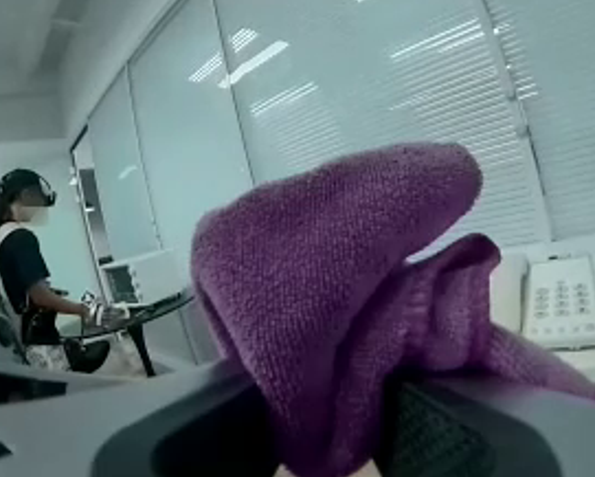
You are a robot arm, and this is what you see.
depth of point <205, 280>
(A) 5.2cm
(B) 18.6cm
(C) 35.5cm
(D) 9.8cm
D
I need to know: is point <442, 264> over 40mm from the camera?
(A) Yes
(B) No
A
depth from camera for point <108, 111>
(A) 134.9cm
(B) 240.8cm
B
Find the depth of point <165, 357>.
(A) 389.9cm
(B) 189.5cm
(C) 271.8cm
C
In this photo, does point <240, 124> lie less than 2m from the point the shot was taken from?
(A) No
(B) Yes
B
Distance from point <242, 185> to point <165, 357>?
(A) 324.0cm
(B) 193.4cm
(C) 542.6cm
B
